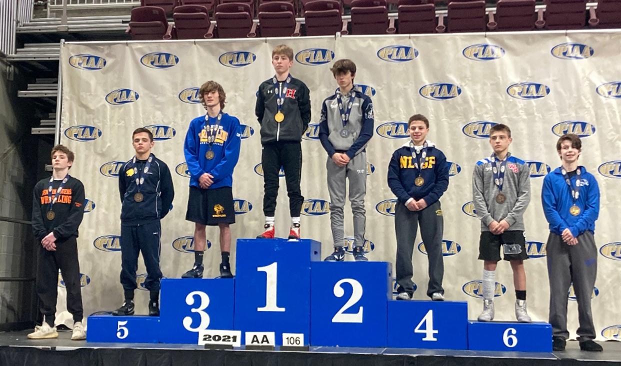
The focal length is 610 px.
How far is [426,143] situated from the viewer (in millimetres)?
4875

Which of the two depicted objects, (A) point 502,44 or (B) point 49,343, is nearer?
(B) point 49,343

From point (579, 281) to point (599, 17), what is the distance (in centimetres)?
328

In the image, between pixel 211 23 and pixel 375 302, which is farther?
pixel 211 23

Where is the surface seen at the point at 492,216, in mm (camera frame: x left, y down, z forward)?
(-1367, 247, 4586)

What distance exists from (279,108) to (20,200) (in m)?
3.89

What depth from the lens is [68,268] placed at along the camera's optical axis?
5059 mm

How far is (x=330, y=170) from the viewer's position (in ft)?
15.9

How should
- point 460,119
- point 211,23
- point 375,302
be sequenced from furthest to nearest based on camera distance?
point 211,23
point 460,119
point 375,302

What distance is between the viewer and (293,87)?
4832 mm

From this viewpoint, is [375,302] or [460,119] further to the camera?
[460,119]

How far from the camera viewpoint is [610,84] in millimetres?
6004

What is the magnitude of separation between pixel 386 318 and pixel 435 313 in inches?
13.5

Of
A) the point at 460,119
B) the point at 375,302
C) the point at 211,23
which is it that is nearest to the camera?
the point at 375,302

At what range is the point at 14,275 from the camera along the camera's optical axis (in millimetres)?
6879

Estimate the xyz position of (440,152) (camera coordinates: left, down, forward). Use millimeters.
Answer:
(-1028, -237, 4828)

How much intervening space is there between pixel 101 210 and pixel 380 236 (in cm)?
291

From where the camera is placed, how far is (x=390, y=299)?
4.39 metres

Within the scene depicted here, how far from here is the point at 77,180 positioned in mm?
5227

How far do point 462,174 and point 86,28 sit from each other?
456cm

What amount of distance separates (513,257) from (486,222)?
314 mm

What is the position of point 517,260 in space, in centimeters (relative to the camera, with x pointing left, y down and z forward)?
(-151, 56, 447)

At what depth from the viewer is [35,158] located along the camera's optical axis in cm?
733
